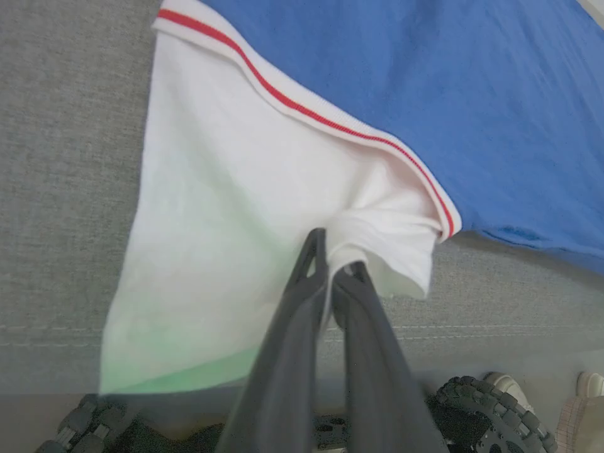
The point at (167, 94) — depth in inches? 5.0 inches.
How far away does the point at (138, 68) sit from the point where this was shot in inches? 5.1 inches.
The point at (395, 199) — depth in inches? 6.2 inches.
From where this photo was taken, how far away is the point at (397, 175) in inches? 6.5 inches.
